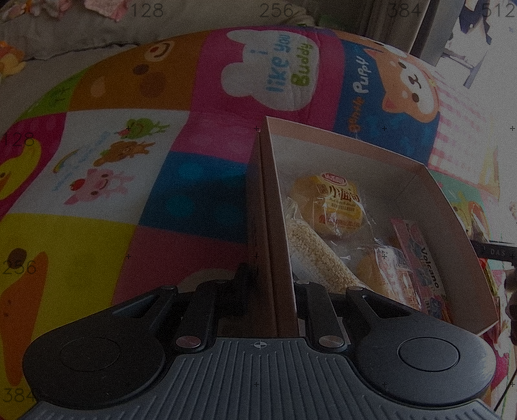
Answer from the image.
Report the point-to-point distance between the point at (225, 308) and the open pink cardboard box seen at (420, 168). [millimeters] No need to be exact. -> 257
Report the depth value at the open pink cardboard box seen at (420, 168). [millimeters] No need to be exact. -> 229
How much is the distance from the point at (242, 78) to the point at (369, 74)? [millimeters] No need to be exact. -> 188
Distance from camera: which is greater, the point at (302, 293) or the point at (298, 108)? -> point at (298, 108)
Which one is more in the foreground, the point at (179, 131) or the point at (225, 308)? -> point at (225, 308)
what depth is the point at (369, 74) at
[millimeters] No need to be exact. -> 290
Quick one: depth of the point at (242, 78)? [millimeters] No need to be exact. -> 280
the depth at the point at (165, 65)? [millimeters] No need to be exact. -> 260
